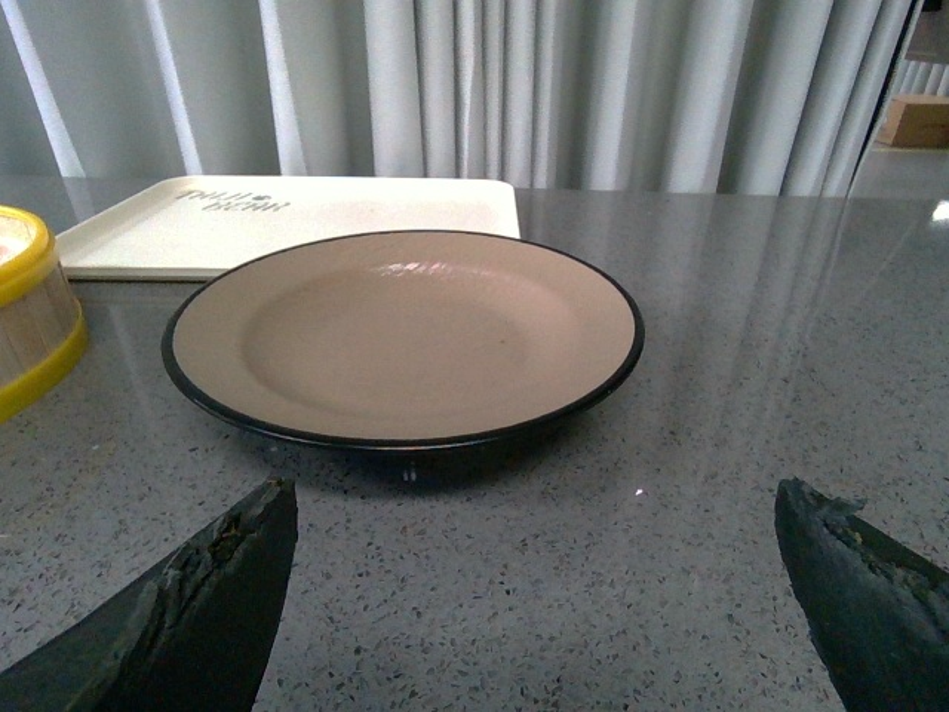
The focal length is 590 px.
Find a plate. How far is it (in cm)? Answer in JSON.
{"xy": [409, 340], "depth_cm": 32.6}
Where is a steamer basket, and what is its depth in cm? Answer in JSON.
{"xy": [45, 337], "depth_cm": 31.0}
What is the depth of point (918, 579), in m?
0.07
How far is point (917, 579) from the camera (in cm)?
7.4
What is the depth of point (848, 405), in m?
0.31
